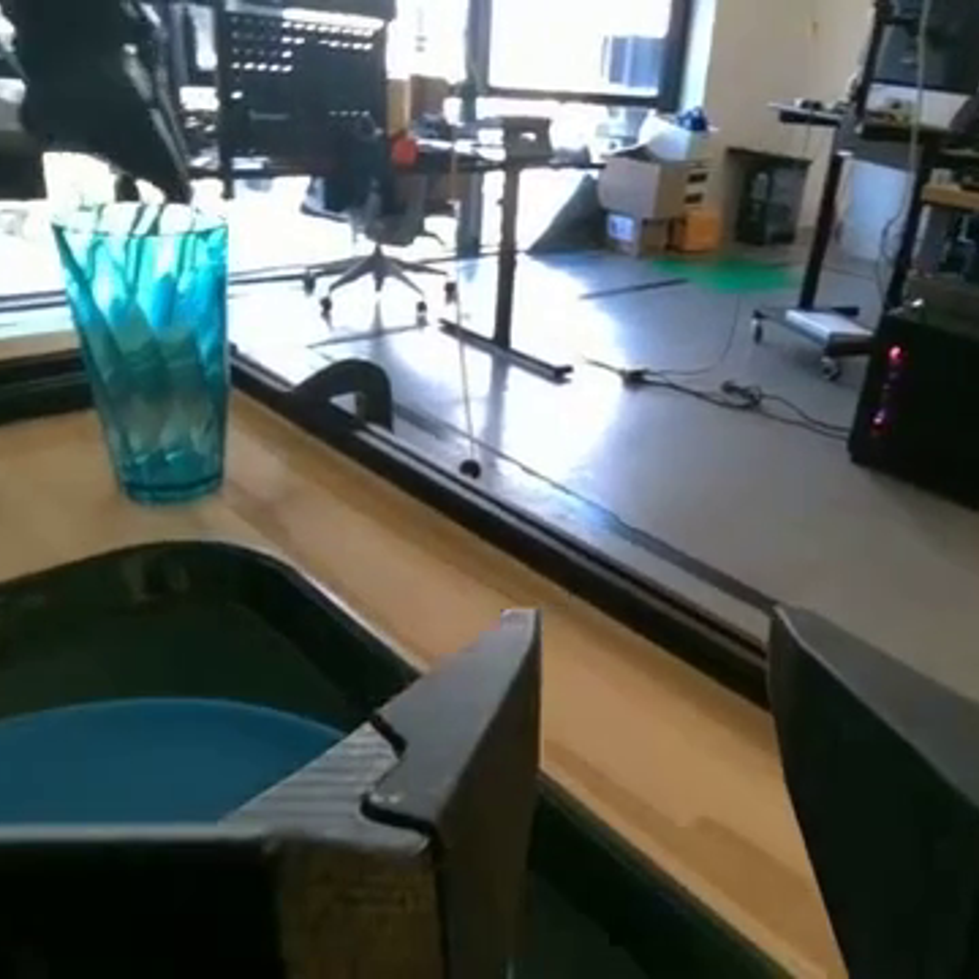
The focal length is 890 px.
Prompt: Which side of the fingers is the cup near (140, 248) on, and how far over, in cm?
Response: left: 23.9 centimeters

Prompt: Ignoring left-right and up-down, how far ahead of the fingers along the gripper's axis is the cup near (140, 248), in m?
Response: 0.375 meters

